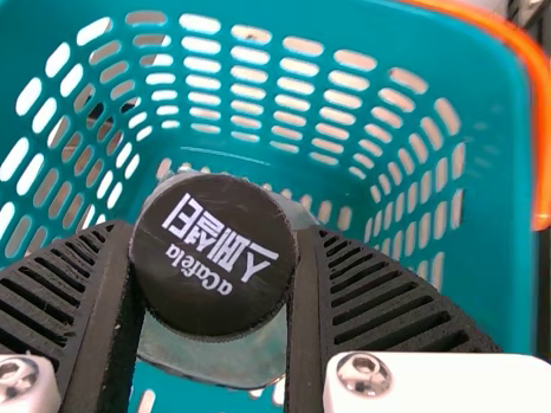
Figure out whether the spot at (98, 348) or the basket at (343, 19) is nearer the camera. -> spot at (98, 348)
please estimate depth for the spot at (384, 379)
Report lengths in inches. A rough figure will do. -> 3
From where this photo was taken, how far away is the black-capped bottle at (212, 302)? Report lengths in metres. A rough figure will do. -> 0.10
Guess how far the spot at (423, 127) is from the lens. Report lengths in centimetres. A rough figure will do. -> 29
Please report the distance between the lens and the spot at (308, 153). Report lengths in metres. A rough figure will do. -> 0.38
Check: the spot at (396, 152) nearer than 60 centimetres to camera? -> Yes.
